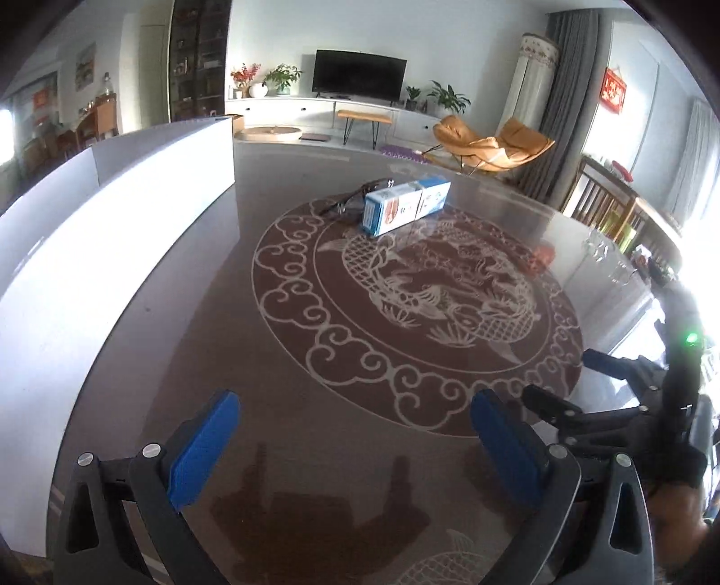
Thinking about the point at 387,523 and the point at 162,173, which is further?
the point at 162,173

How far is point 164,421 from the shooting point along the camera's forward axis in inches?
5.15

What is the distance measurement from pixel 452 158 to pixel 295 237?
2.253 metres

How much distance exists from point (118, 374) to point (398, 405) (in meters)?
0.197

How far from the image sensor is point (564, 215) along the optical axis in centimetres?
53.3

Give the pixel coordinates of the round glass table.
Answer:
[404,323]

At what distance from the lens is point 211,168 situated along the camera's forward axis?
0.266 metres

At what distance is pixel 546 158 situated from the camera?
1.766m

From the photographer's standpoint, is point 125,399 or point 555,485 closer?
point 555,485

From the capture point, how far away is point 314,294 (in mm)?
216

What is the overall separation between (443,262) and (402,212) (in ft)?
0.235

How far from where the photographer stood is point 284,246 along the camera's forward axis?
0.252m

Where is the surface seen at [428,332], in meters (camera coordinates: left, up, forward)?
(-0.058, -0.015, 0.206)

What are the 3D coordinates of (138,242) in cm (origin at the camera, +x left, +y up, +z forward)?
(18.3, 6.0, 17.9)

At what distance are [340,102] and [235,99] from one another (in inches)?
46.01

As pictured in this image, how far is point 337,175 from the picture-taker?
1.276ft

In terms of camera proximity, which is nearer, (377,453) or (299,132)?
(377,453)

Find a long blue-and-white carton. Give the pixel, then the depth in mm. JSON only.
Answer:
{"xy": [404, 205], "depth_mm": 282}

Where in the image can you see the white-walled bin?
[112,216]

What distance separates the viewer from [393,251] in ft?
0.886
